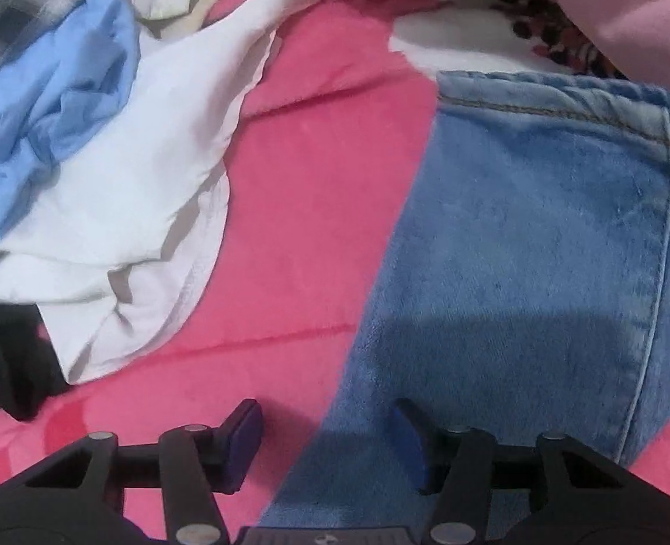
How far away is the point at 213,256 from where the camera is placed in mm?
174

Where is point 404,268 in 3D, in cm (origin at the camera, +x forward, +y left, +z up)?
(15.1, -2.4, 0.2)

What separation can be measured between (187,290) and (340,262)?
0.214 feet

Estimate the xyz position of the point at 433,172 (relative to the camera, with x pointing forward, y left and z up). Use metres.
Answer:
(0.161, -0.037, 0.038)

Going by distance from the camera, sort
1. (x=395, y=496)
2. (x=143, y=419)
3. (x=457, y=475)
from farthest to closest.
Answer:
(x=143, y=419)
(x=395, y=496)
(x=457, y=475)

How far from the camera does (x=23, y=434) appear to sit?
0.18m

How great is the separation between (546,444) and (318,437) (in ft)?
0.26

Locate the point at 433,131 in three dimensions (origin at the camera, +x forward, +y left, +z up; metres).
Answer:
(0.166, -0.039, 0.057)

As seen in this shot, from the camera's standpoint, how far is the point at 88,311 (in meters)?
0.18

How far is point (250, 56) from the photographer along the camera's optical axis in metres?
0.20

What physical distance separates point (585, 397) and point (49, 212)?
0.25 metres

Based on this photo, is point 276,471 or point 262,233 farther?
point 262,233

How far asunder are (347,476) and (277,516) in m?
0.03

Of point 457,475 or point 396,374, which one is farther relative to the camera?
point 396,374

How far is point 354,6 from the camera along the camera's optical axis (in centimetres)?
19.7

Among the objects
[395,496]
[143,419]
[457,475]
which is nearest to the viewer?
[457,475]

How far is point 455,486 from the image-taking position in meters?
0.07

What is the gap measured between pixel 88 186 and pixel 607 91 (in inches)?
9.19

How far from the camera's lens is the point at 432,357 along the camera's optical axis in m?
0.14

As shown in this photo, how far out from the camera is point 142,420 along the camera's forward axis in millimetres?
161

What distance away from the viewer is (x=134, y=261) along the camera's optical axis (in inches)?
6.99

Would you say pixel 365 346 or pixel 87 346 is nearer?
pixel 365 346

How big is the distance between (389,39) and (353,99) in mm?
40
